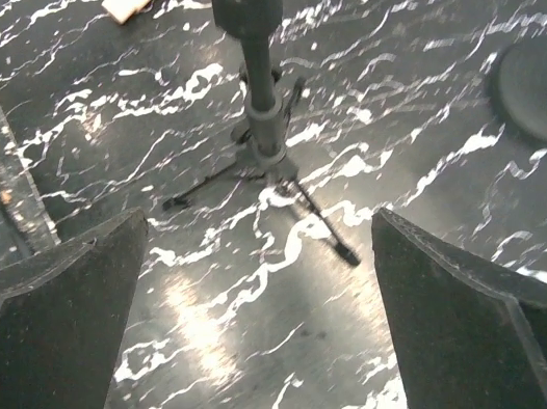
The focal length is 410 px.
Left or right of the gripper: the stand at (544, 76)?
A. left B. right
B. right
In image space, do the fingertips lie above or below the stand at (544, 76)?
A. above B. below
B. below
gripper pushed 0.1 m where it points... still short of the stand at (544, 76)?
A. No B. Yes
B. Yes
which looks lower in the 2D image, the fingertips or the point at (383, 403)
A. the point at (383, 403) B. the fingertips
A. the point at (383, 403)
